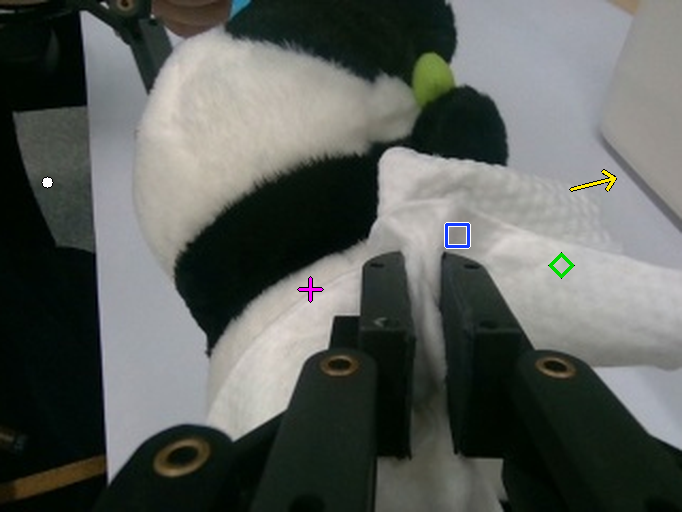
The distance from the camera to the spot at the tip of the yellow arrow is 30.0 centimeters.
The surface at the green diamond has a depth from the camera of 9.9 centimeters.
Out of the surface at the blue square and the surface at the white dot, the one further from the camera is the surface at the white dot.
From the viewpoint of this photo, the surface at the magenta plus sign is 11.7 centimeters away.
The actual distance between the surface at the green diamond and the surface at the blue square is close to 2.4 centimeters.
